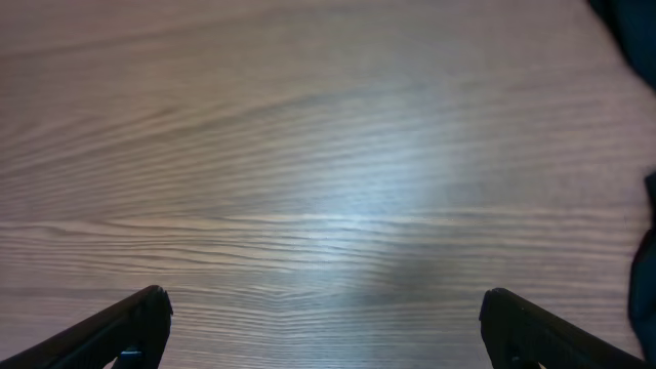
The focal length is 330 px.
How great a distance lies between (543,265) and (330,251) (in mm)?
183

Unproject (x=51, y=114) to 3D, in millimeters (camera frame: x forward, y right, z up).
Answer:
(391, -325, 82)

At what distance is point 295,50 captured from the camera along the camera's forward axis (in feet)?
1.127

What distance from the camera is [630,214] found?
0.271 metres

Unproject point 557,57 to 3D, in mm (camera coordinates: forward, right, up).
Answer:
(296, 209, 113)

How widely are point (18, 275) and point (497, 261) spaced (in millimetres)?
503

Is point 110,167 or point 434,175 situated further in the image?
point 110,167

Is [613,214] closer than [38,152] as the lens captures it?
Yes

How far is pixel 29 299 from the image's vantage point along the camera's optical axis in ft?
1.200

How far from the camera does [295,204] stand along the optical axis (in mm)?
324

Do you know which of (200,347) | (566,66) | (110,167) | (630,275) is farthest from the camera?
(110,167)

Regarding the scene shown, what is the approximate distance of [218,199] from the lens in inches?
13.36

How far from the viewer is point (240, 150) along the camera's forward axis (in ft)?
1.121

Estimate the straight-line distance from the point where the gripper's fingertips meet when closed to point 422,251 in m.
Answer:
0.222

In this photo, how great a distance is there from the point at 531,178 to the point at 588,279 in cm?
9.2

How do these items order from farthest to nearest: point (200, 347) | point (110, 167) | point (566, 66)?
1. point (110, 167)
2. point (200, 347)
3. point (566, 66)

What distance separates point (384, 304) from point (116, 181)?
1.022 ft

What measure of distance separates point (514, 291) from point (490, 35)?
0.763 feet

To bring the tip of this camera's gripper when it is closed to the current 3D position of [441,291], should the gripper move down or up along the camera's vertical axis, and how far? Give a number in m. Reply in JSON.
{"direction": "down", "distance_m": 0.060}

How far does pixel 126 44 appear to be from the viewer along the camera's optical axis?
384 millimetres

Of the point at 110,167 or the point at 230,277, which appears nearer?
the point at 230,277

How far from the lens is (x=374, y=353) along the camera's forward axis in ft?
0.966

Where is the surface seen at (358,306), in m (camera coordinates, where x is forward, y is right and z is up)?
(0.302, 0.030, -0.113)

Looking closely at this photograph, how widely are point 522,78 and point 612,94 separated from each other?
0.073 m

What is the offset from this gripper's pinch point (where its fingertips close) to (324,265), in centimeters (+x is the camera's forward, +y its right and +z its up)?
(21.7, 0.0, -4.3)

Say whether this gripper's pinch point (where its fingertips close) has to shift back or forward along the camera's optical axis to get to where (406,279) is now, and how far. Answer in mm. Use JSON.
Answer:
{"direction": "forward", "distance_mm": 202}

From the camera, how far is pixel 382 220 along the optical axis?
1.007 feet
